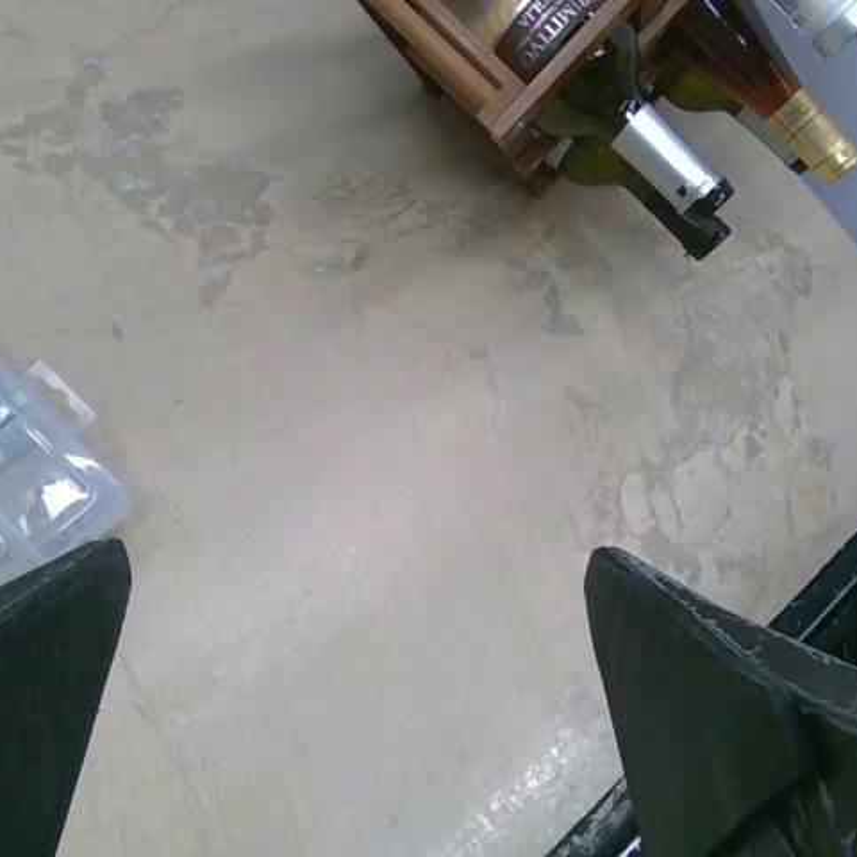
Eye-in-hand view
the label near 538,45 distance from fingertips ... 13.4 in
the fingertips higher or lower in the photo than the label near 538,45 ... lower
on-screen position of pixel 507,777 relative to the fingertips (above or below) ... below
